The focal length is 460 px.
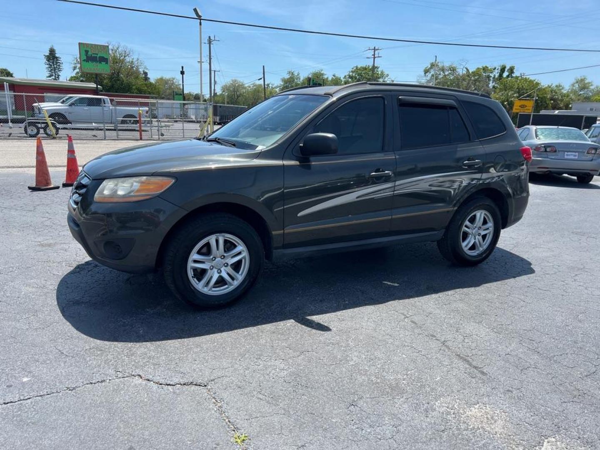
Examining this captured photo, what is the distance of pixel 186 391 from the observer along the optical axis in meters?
2.75

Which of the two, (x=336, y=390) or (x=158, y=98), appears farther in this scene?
(x=158, y=98)

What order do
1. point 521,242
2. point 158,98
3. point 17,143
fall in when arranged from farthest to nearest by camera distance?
1. point 158,98
2. point 17,143
3. point 521,242

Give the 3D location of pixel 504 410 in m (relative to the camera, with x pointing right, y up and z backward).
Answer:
(1.20, -1.09, -2.72)

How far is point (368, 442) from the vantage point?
2.41m

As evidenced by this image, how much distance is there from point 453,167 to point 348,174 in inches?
51.8

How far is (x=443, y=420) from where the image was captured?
2.62 m

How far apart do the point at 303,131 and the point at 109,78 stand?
219 feet

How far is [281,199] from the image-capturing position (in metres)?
3.87

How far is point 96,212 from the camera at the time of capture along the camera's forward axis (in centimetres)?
346

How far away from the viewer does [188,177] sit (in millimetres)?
3547

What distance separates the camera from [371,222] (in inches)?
172

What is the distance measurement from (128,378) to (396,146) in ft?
10.1

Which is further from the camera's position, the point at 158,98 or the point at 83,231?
the point at 158,98

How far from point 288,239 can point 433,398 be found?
176 cm

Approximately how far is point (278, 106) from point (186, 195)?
1696 mm

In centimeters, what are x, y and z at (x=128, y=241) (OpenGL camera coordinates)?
(-128, -12, -345)

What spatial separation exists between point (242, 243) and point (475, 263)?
111 inches

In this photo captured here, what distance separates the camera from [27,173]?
977cm

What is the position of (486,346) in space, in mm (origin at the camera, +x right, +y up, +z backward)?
(1396, -906, -3467)

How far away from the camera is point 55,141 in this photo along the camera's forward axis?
64.2 ft

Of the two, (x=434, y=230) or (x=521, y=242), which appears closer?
(x=434, y=230)

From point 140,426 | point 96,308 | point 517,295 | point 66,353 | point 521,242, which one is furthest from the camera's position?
point 521,242
